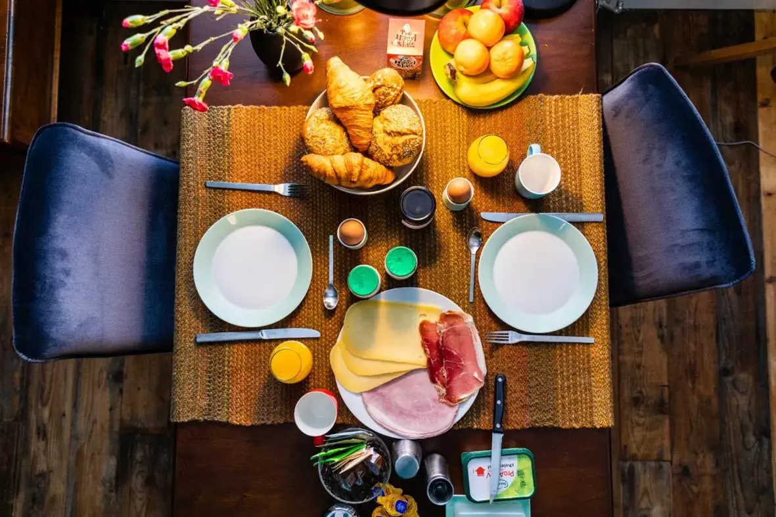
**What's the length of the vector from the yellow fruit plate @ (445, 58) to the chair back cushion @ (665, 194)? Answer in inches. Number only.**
18.7

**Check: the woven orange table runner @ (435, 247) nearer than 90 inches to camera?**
yep

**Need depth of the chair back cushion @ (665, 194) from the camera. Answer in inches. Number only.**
47.9

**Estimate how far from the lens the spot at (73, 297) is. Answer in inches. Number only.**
47.1

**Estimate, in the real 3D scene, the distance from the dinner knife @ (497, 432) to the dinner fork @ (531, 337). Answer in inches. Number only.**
6.9

